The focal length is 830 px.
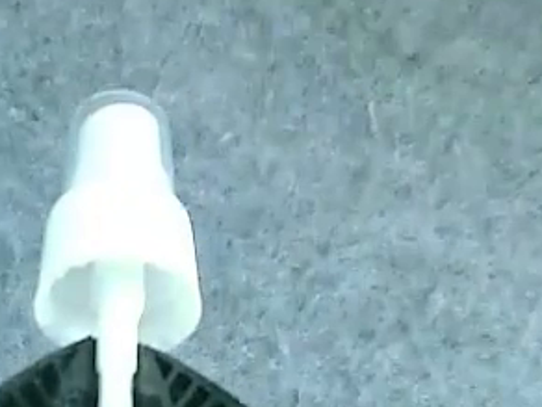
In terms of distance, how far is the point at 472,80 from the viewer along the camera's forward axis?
0.27m

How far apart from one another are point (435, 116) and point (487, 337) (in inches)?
2.76

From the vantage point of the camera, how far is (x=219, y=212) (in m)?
0.25

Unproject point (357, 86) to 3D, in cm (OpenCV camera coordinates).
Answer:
(2.6, -3.6, 26.0)

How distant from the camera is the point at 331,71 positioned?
25.9 cm

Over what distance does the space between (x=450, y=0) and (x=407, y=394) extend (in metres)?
0.12

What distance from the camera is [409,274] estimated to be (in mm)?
264

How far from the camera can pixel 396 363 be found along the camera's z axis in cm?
26.3

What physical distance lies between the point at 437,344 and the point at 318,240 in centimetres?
4.9

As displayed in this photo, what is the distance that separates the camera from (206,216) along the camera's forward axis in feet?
0.83

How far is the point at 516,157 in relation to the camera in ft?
0.88

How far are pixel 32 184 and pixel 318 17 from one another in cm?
10.0

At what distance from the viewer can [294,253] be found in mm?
257

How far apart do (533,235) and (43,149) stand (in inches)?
6.00

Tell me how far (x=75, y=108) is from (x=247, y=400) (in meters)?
0.10

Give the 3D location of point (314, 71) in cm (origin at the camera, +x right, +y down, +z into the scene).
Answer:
(1.3, -4.0, 25.8)

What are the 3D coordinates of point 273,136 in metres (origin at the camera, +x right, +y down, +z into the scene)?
(0.001, -0.020, 0.255)

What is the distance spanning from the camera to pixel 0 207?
241 millimetres
